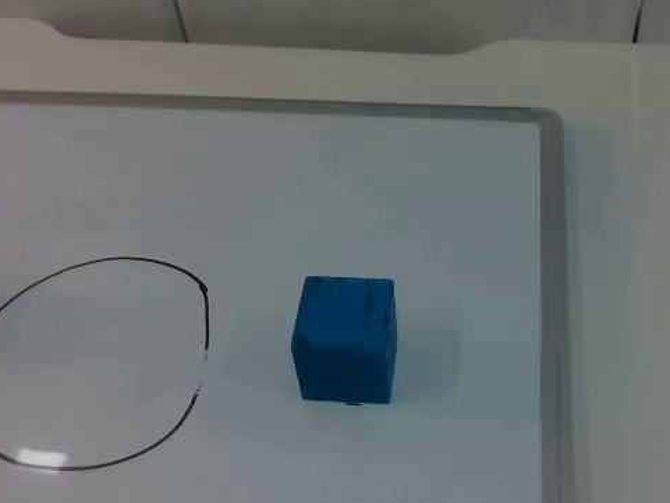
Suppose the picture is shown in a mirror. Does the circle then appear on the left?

No.

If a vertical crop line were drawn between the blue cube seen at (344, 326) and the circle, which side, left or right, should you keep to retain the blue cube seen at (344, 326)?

Right.

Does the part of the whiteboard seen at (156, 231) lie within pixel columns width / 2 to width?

No.

